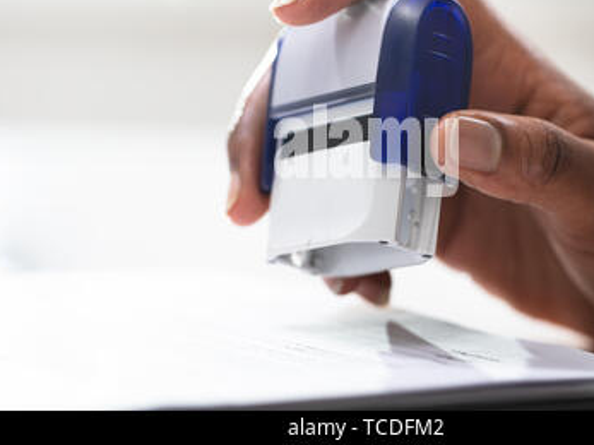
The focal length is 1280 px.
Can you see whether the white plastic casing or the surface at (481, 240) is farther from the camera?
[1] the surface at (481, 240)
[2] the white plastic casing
[1] the surface at (481, 240)
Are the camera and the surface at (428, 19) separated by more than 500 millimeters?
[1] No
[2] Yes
[1] No
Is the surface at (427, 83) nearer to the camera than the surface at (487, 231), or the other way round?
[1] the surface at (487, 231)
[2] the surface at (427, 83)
[2] the surface at (427, 83)
